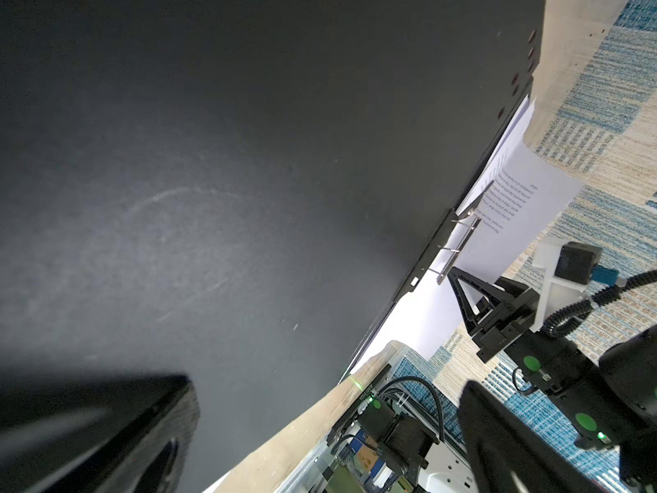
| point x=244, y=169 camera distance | 0.063 m |
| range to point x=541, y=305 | 0.292 m |
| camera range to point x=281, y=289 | 0.102 m |
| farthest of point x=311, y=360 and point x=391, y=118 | point x=311, y=360 |
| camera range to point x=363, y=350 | 0.304 m |
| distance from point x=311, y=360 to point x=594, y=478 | 0.824 m |
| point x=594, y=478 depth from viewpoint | 0.603 m |
